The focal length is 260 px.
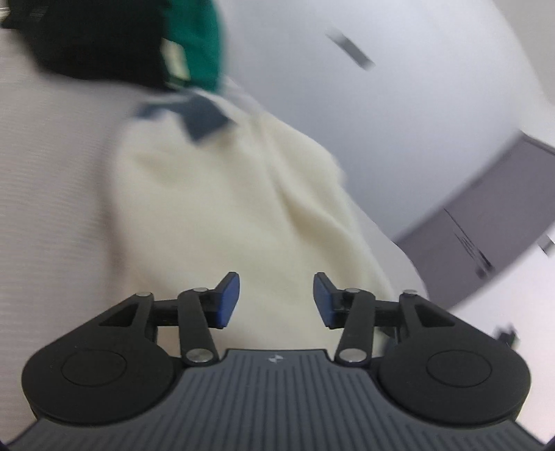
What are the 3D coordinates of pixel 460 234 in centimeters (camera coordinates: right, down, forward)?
(130.7, 12.5, 153.2)

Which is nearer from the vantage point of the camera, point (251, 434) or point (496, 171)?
point (251, 434)

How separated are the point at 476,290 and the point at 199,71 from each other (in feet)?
5.734

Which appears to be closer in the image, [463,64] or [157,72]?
[157,72]

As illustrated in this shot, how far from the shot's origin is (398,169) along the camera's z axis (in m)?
1.755

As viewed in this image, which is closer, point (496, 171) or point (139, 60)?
point (139, 60)

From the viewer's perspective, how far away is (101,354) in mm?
51

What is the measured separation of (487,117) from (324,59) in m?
1.347

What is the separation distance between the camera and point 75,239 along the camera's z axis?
19.5 centimetres

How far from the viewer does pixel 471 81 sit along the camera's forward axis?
1.327 m

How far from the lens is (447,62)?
51.98 inches

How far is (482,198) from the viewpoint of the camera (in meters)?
1.527

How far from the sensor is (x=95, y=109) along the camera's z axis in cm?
28.0

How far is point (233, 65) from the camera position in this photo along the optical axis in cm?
163.4

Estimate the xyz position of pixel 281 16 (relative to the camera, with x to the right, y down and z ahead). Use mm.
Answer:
(25, -1410, 1428)

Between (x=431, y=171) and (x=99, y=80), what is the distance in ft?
6.641

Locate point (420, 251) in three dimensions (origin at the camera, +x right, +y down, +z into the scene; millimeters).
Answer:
(1077, 258, 1751)

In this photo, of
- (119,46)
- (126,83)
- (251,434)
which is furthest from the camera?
(126,83)

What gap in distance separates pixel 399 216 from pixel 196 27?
192.8 centimetres

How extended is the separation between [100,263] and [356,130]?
178.1 cm

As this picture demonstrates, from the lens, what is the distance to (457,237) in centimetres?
154.1

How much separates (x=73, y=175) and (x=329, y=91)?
1717 millimetres

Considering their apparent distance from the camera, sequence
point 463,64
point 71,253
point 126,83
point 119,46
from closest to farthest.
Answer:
point 71,253 → point 119,46 → point 126,83 → point 463,64
